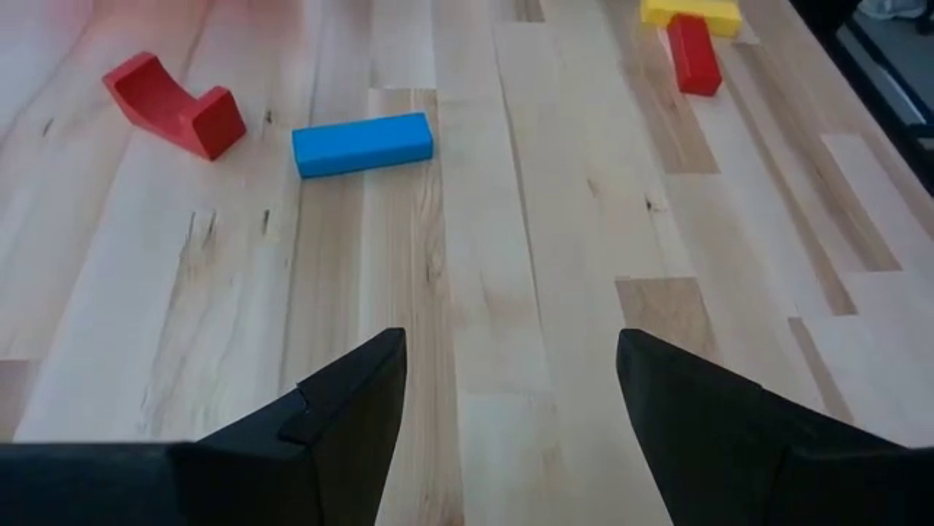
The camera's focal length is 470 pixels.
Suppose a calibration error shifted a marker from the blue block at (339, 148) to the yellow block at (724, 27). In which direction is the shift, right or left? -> right
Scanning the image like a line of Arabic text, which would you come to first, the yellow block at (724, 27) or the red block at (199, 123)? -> the yellow block
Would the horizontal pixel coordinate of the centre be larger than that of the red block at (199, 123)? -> yes
